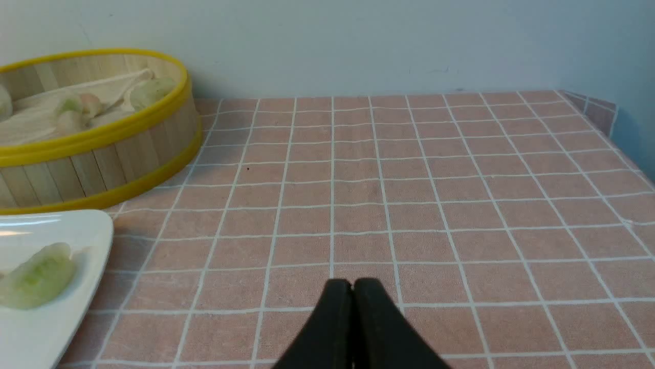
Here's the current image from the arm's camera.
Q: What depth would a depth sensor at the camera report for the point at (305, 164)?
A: 46.3 centimeters
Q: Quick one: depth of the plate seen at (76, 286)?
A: 31.9 centimeters
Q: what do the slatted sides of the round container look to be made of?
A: looks like wood or bamboo
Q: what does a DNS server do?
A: It translates domain names into IP addresses.
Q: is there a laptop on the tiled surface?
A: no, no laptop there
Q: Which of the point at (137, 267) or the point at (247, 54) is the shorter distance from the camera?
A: the point at (137, 267)
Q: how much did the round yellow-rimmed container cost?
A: can't tell from the photo
